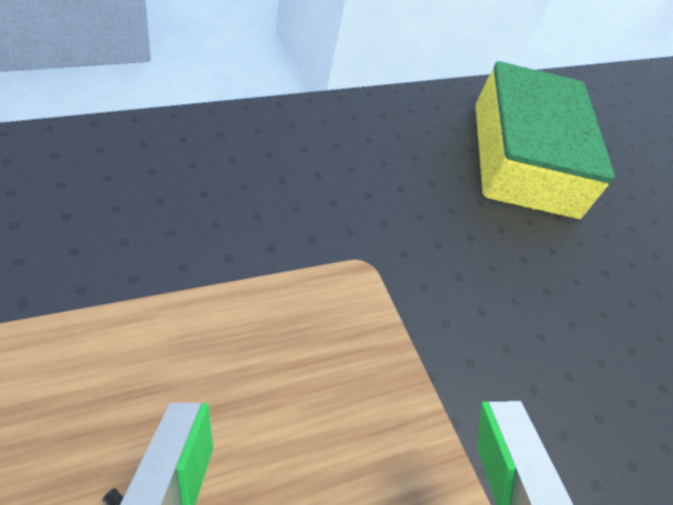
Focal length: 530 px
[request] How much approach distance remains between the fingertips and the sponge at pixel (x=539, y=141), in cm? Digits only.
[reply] 18.9
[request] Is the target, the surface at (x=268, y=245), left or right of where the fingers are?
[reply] left
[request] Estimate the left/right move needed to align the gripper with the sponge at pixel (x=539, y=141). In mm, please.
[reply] right by 121
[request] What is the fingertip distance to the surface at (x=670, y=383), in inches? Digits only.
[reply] 8.1
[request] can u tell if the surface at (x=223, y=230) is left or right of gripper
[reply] left
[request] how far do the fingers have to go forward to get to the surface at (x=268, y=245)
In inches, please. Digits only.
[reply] 5.0
